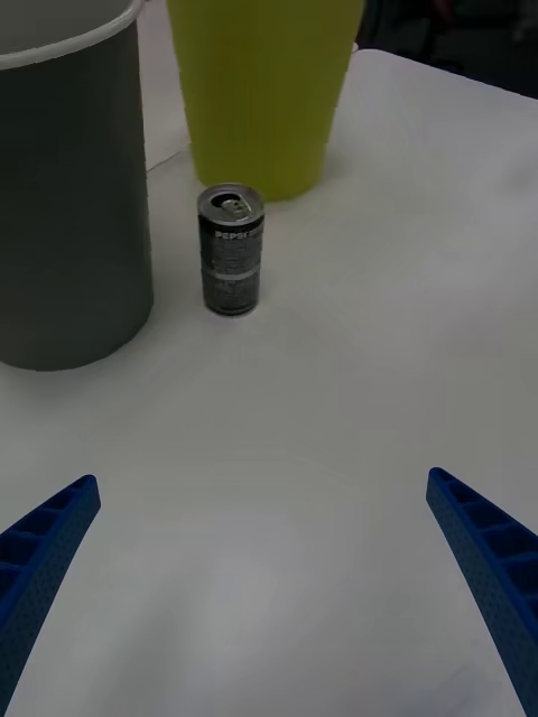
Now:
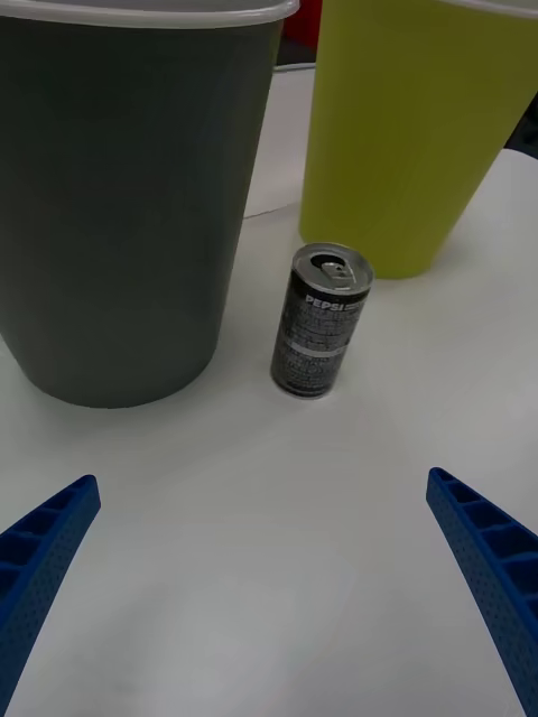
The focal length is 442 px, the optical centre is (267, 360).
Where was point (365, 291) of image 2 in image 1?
[261, 217]
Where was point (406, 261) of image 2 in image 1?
[294, 181]
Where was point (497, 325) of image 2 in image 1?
[379, 218]
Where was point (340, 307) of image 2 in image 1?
[244, 235]
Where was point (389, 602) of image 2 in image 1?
[333, 439]
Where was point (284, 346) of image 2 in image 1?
[209, 278]
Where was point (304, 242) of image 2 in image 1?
[203, 185]
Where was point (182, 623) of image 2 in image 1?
[191, 494]
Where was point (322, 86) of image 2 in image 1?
[180, 36]
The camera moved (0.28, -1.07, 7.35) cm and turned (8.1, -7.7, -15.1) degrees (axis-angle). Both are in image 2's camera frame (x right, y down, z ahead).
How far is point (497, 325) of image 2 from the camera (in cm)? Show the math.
Same point in image 1: (379, 218)
Lens distortion: small
Without the rotation = (379, 218) rotated by (-8.1, 7.7, 15.1) degrees = (466, 321)
Shift in x = 466 - 497 = -31 px
Pixels from centre = 466 - 267 = 199 px
Depth = (focal length * move right - pixels from centre * move ahead) / shift = (442 * 0.28 - 199 * 7.35) / (-31) = (123.76 - 1462.65) / (-31) = -1338.89 / (-31) = 43.2 cm
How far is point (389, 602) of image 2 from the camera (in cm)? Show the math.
Same point in image 1: (333, 439)
Lens distortion: small
Without the rotation = (333, 439) rotated by (-8.1, 7.7, 15.1) degrees = (365, 532)
Shift in y = 532 - 602 = -70 px
Pixels from centre = 532 - 360 = 172 px
Depth = (focal length * move down - pixels from centre * move ahead) / shift = (442 * (-1.07) - 172 * 7.35) / (-70) = (-472.94 - 1264.2) / (-70) = -1737.14 / (-70) = 24.8 cm
